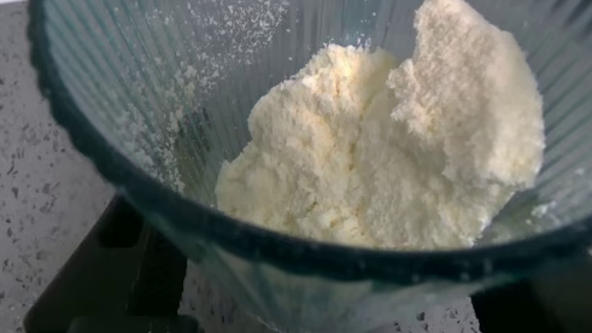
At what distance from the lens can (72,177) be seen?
0.558 feet

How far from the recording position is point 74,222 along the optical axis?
0.533ft

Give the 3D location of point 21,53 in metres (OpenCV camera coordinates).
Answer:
(-0.143, -0.059, 0.194)

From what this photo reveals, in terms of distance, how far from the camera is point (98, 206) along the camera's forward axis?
0.543 ft

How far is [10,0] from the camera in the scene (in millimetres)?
207

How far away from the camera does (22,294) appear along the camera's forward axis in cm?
15.0

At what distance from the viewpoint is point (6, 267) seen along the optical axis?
15.4 centimetres

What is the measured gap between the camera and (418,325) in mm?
155

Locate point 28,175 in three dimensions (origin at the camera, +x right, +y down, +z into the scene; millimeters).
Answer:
(-119, 4, 169)

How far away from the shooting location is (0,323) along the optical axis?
14.6 cm

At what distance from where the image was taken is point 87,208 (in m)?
0.165
